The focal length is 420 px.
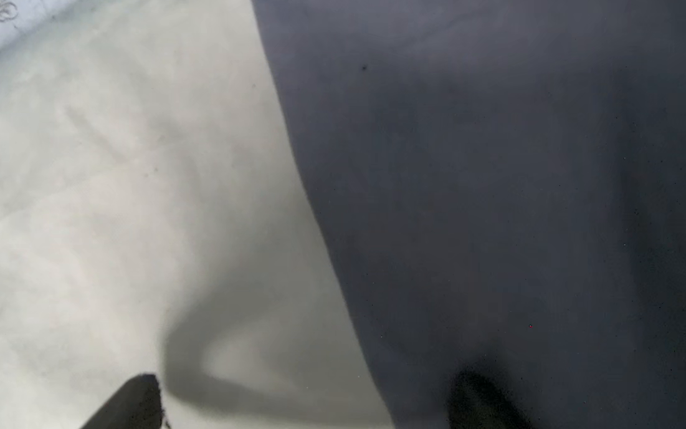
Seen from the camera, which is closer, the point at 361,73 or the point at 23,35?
the point at 361,73

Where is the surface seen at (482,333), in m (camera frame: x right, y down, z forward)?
(0.031, 0.025, 0.102)

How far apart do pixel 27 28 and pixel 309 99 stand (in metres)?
0.09

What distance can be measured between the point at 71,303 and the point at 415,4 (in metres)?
0.11

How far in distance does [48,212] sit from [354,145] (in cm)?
7.8

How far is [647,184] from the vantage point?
8.6 centimetres

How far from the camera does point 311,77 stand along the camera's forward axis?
0.298 feet

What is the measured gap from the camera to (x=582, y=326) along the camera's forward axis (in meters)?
0.10

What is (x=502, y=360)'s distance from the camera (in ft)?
0.34

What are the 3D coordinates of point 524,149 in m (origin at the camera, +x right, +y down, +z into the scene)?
(0.037, -0.013, 0.088)

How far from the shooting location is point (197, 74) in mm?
92

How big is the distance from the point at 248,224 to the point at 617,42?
83mm

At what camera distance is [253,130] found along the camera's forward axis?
94 millimetres

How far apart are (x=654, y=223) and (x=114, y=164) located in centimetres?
11.7

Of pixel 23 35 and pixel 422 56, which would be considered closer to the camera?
pixel 422 56

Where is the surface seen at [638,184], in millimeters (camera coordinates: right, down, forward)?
(57, -6, 86)

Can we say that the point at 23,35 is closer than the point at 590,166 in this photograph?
No

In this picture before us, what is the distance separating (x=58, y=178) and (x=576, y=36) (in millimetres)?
118

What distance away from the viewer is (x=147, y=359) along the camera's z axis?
0.11m

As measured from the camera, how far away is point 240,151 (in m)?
0.10

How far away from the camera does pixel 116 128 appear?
0.310 feet
